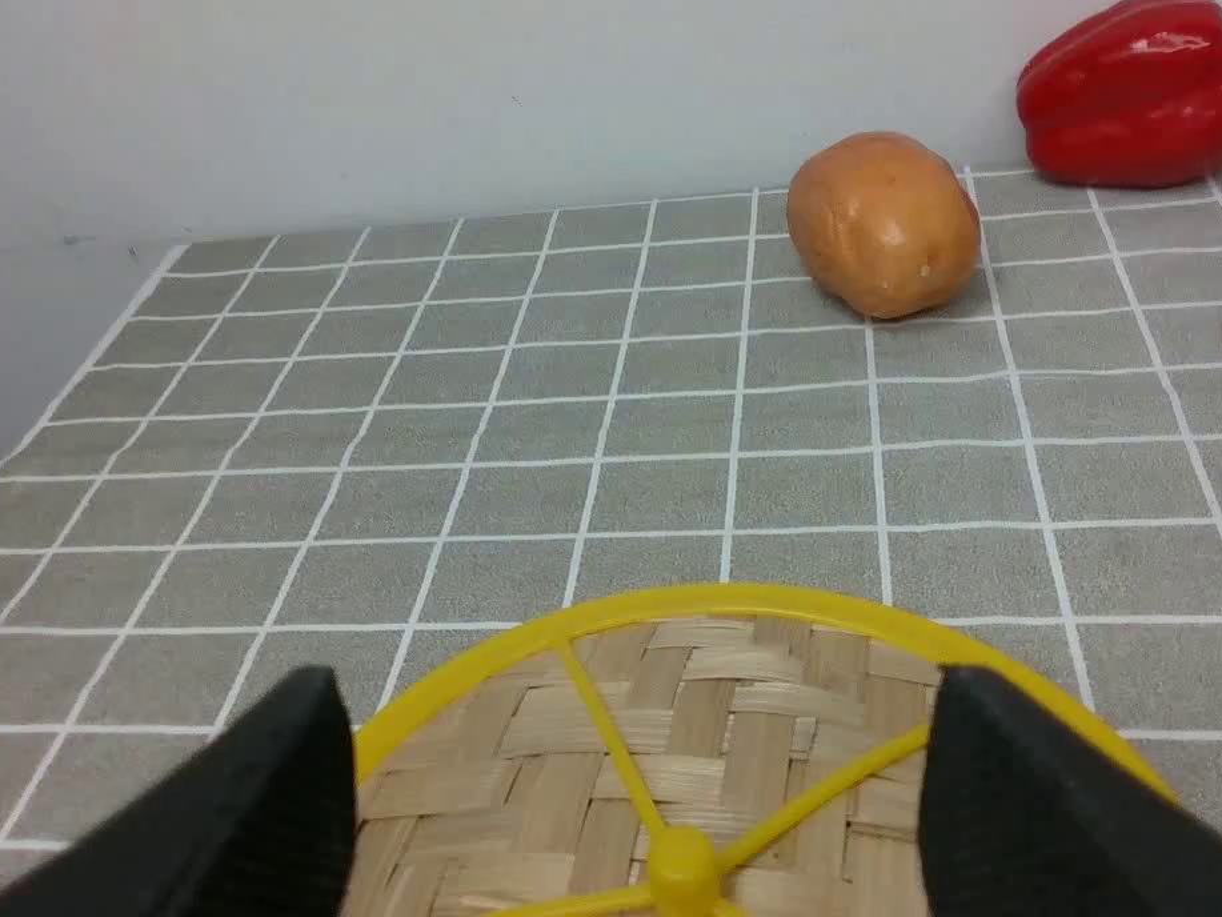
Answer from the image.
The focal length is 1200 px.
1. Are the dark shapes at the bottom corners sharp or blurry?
blurry
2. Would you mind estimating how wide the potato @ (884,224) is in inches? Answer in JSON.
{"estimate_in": 2.6}
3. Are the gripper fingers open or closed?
open
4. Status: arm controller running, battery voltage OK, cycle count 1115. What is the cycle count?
1115
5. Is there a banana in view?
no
